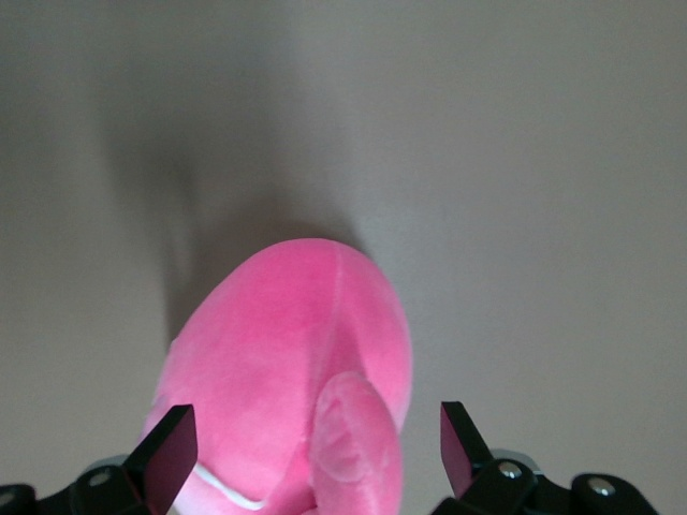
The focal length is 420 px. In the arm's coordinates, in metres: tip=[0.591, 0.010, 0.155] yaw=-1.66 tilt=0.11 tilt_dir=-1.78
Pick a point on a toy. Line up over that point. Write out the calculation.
Toy: at (286, 366)
Going straight down, the gripper lands at: (318, 410)
Offset right in the picture ≈ -0.013 m
Offset up in the picture ≈ 0.011 m
Picture right, in the arm's axes = (cos(yaw), sin(yaw)) = (cos(-1.66), sin(-1.66)) = (-0.089, -0.996)
Picture up, in the arm's axes = (-sin(yaw), cos(yaw)) = (0.996, -0.089)
Move = offset right · picture right + offset up · picture up = -0.013 · (-0.089, -0.996) + 0.011 · (0.996, -0.089) = (0.012, 0.012) m
New position = tip + move = (0.591, 0.010) + (0.012, 0.012) = (0.603, 0.022) m
Length of the move = √(0.012² + 0.012²) = 0.017 m
Lined up to begin with (within 0.02 m)? 0.017 < 0.02, so yes
